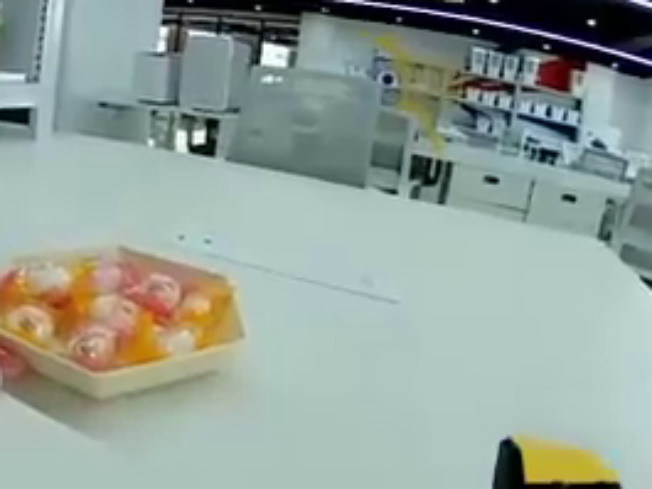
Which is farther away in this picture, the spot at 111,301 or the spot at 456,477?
The spot at 111,301.
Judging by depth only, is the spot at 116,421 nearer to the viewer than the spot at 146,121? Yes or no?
Yes.
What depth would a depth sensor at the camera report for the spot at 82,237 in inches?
22.2 inches.
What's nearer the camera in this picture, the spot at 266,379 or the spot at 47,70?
The spot at 266,379.
